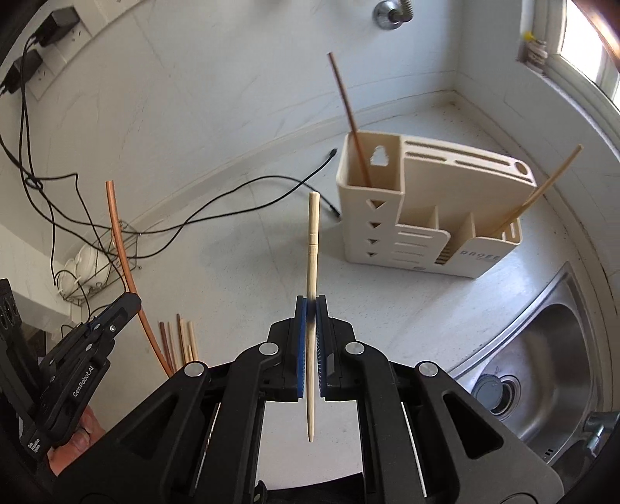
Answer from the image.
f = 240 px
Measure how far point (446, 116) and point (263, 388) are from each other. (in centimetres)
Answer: 61.8 cm
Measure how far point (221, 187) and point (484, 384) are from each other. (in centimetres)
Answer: 58.5 cm
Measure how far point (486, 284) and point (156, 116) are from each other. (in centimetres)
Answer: 57.6 cm
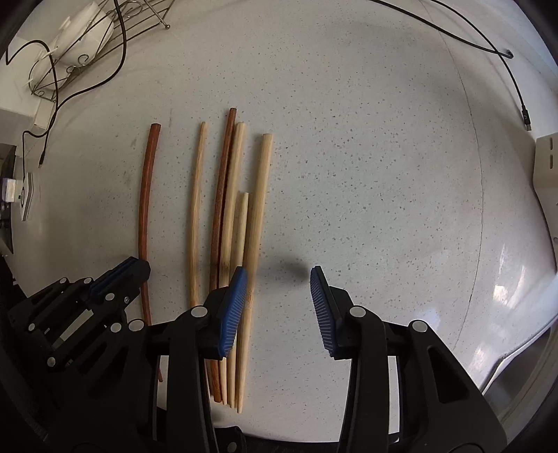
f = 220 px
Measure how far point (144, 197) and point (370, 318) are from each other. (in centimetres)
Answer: 16.0 cm
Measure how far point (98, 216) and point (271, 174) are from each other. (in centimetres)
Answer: 17.6 cm
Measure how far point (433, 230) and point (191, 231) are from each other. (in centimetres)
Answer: 16.5 cm
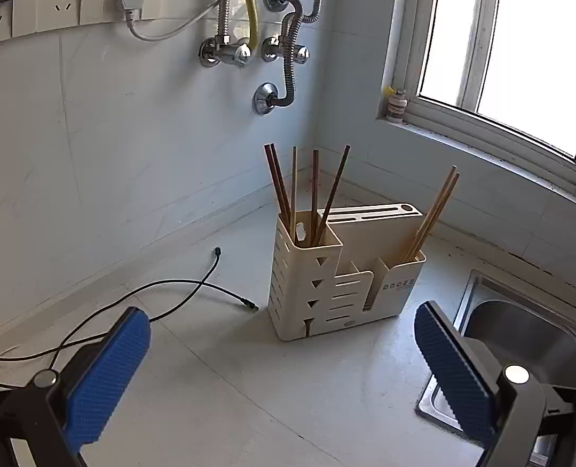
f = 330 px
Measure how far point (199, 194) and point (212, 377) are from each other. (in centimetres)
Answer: 32.9 cm
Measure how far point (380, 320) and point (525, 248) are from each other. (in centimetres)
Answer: 41.2 cm
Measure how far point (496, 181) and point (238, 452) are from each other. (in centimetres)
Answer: 67.3 cm
